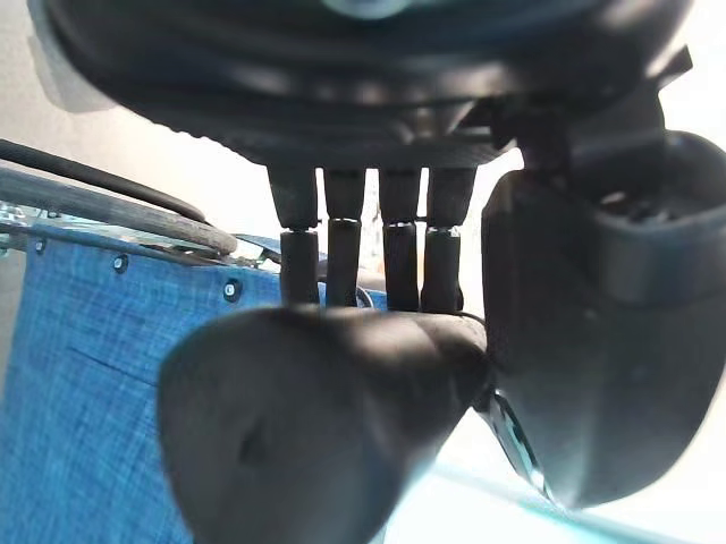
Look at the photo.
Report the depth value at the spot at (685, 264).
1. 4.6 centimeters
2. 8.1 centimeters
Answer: 1. 4.6 centimeters
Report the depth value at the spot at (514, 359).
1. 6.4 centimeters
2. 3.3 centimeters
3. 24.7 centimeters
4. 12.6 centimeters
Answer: 1. 6.4 centimeters
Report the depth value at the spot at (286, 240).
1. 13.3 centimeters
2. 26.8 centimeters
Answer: 1. 13.3 centimeters
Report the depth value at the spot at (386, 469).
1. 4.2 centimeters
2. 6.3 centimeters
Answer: 1. 4.2 centimeters
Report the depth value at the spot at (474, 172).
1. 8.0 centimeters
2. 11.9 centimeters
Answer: 2. 11.9 centimeters
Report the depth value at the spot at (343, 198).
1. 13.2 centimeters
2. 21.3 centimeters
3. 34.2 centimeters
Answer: 1. 13.2 centimeters
